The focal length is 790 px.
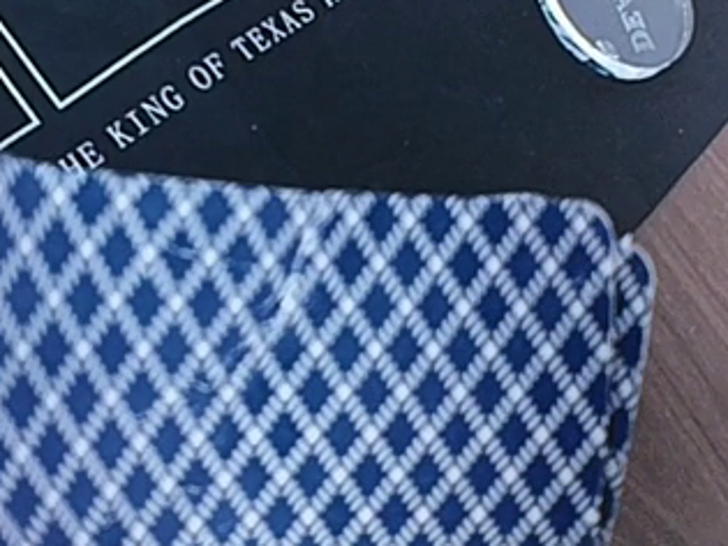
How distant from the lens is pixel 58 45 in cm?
19.8

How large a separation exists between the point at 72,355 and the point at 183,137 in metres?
0.166

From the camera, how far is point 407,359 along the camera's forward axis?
0.055 m

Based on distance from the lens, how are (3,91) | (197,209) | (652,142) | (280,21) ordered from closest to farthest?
1. (197,209)
2. (3,91)
3. (280,21)
4. (652,142)

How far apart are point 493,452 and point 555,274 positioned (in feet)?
0.046

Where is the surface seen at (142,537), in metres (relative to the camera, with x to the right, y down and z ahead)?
(-0.015, 0.018, 0.050)

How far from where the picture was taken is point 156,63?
0.206m

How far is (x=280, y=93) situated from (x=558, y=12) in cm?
9.8

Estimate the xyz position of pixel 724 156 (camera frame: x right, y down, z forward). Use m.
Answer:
(0.132, -0.039, 0.264)

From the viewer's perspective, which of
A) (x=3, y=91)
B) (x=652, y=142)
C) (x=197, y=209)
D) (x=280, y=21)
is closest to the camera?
(x=197, y=209)

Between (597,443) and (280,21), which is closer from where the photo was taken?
(597,443)

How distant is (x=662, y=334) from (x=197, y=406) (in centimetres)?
22.3

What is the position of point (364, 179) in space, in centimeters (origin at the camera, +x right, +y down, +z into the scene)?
(0.0, -2.6, 21.7)

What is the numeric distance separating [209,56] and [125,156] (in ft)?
0.123

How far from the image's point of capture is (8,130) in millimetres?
191

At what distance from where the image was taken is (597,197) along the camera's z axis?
0.238 meters

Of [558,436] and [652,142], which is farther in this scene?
[652,142]

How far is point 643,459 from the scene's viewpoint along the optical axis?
0.237 metres

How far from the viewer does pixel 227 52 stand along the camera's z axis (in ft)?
0.696

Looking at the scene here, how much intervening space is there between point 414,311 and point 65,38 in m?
0.180

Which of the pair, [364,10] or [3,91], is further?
[364,10]

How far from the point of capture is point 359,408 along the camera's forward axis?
0.177 feet

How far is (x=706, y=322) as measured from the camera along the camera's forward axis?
25.1cm
